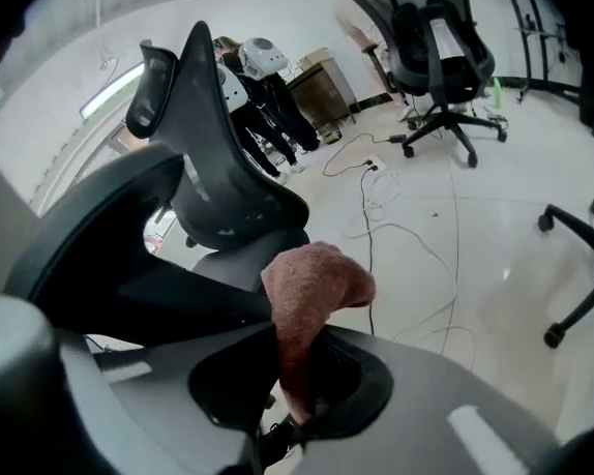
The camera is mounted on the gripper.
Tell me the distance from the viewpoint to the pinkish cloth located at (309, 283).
~3.5 inches
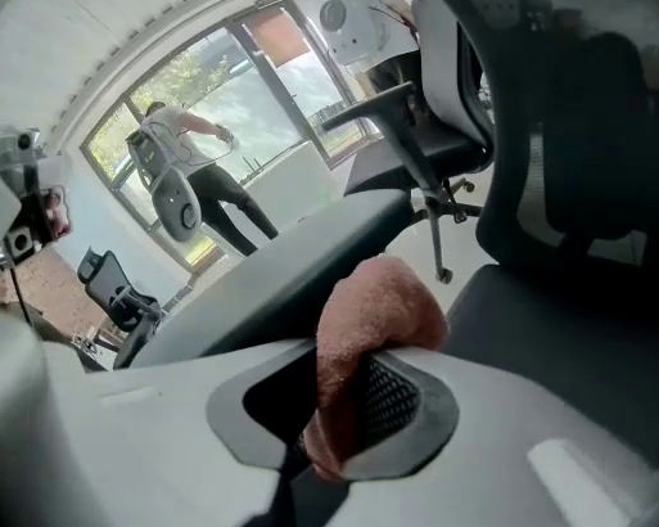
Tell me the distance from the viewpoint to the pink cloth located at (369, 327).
~3.4 inches
